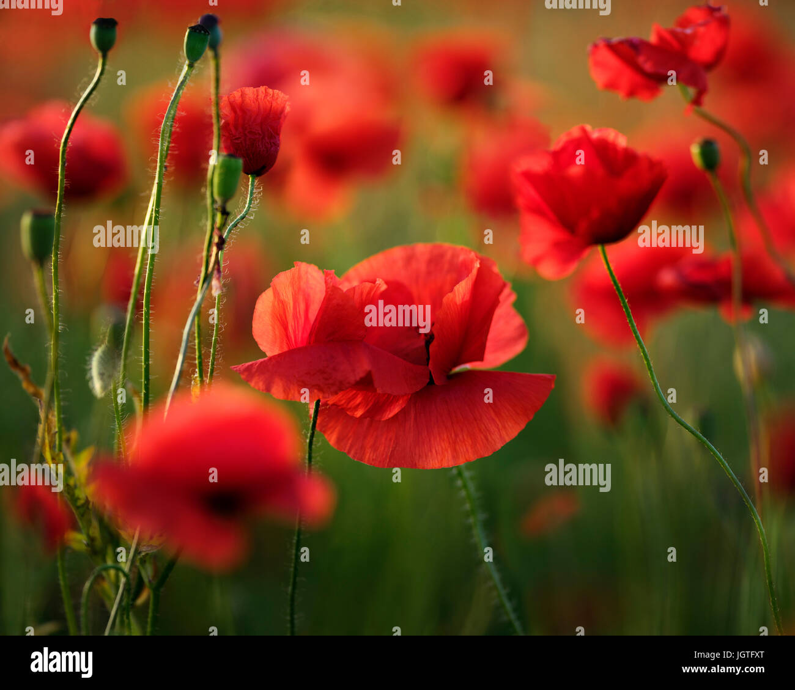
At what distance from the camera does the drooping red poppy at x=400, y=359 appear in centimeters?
~28.8 centimetres
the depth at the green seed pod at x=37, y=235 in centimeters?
~30.0 centimetres
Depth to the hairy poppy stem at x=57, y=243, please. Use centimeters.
~29.2 centimetres
